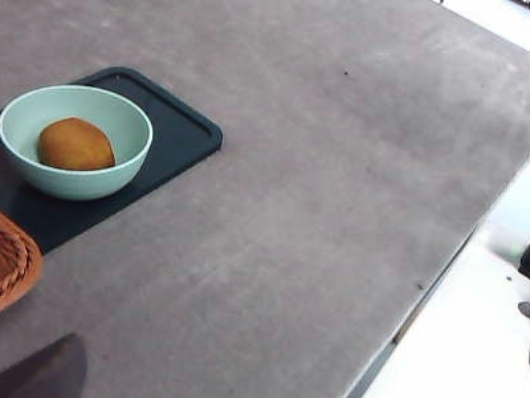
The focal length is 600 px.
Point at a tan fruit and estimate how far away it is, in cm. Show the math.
Pixel: (77, 143)
Edge pixels: (39, 143), (110, 143)
Size in pixels = 110 - 39 = 71 px
Physical size ≈ 5.8 cm
Depth = focal length × physical size / size in pixels = 600 × 5.8 / 71 = 49.0 cm
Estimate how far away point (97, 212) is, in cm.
52.7
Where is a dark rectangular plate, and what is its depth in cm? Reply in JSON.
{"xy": [179, 128], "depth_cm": 63.8}
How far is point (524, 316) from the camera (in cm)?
56.2
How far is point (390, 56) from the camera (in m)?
0.882
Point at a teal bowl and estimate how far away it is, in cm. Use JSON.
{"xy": [90, 182], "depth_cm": 50.3}
